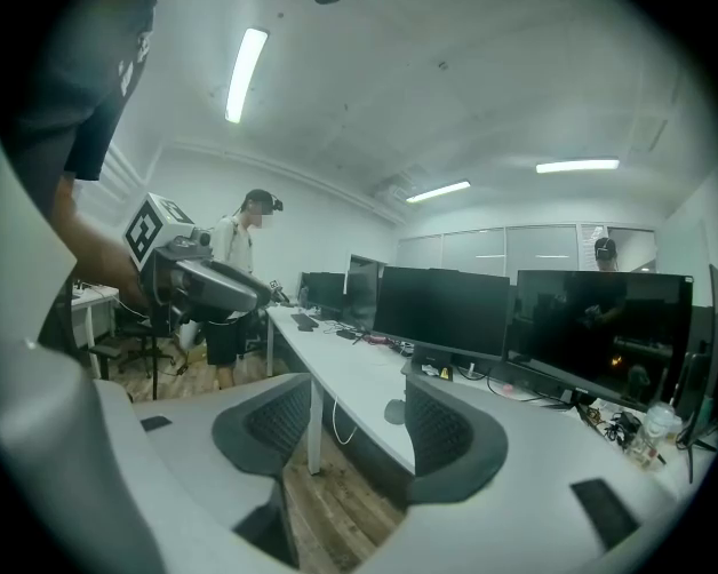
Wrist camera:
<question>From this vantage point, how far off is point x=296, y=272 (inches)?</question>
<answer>114.3</answer>
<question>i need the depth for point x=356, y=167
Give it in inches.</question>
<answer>122.2</answer>
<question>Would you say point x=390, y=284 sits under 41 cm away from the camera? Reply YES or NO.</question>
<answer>NO</answer>
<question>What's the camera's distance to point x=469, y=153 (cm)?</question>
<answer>230.2</answer>
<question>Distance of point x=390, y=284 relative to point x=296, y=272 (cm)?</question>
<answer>246.8</answer>
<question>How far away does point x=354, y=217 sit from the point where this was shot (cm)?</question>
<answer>364.3</answer>
